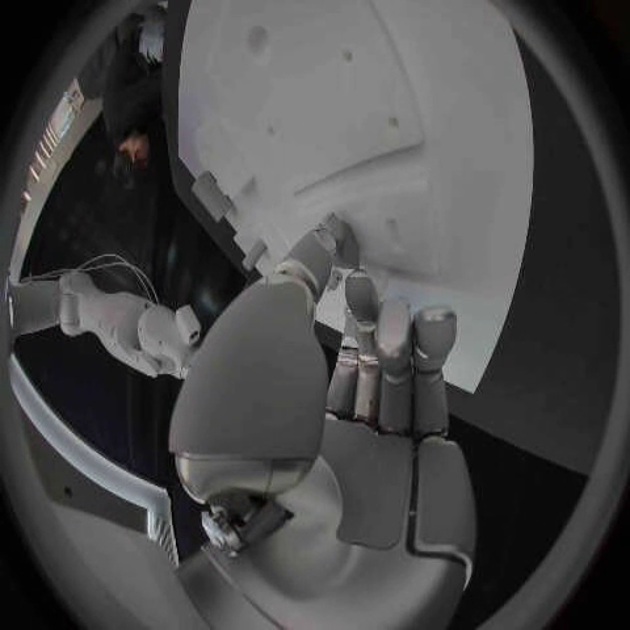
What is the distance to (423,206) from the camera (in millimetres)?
79

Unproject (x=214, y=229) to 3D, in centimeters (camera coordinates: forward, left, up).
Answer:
(43.1, 28.9, 19.4)

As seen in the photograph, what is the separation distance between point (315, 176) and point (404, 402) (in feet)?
0.414

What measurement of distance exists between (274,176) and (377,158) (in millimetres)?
96

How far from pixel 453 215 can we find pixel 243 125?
0.161m

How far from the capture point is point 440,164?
0.061 m

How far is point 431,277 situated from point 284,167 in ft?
0.426

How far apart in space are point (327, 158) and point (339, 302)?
173 millimetres

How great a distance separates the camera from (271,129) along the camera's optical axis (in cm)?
9.8

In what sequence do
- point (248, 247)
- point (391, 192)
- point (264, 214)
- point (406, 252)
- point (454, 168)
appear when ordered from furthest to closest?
point (248, 247) → point (264, 214) → point (406, 252) → point (391, 192) → point (454, 168)

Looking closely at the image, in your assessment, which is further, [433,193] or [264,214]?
[264,214]

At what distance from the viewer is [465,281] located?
0.305 ft

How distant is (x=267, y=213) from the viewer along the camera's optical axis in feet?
0.639

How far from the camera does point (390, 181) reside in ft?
0.283

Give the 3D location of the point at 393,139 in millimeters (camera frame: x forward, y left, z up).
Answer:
(63, -36, 66)

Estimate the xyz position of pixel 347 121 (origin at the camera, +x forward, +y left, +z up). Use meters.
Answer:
(0.069, -0.015, 0.079)

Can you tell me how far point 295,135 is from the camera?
9.3 centimetres

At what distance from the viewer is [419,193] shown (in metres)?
0.075

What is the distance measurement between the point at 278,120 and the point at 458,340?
0.676 feet

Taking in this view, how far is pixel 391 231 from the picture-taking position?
104 millimetres

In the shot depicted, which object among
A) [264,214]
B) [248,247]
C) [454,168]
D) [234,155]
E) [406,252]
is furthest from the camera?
[248,247]

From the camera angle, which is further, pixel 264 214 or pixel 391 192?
pixel 264 214

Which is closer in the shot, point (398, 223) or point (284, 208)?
point (398, 223)
